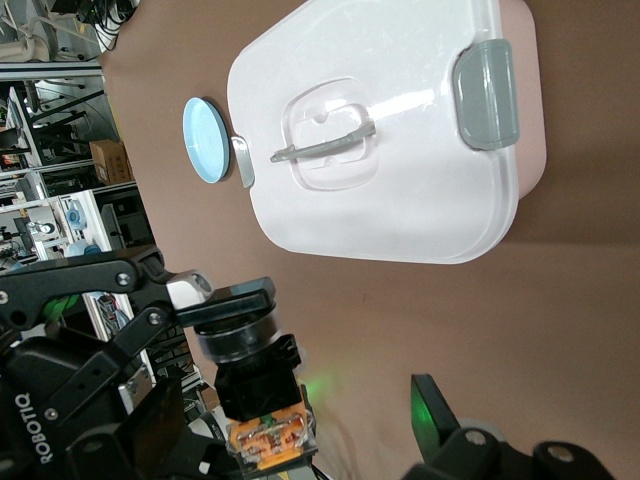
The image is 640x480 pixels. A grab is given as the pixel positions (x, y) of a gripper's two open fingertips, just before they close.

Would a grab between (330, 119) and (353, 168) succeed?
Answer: Yes

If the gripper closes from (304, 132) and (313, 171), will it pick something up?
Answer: Yes

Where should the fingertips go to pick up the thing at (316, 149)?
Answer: [[314, 134], [320, 164]]

